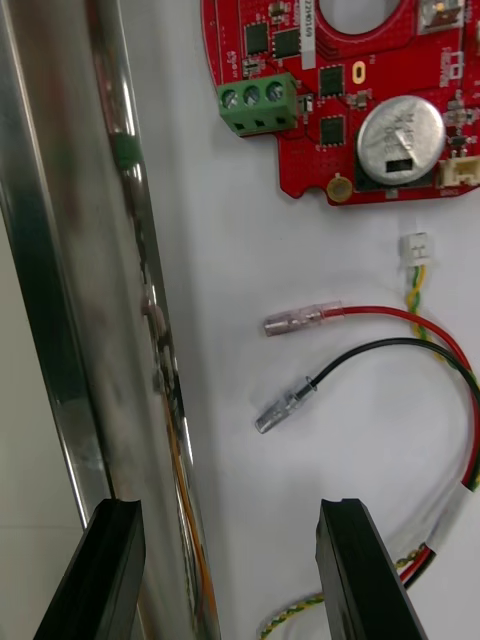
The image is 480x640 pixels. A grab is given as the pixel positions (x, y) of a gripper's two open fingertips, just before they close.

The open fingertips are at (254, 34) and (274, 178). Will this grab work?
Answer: Yes

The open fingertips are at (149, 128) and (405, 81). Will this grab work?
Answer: No

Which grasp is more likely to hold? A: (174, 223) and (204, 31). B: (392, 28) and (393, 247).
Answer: B

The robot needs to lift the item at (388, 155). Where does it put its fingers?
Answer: [[329, 90], [464, 199]]

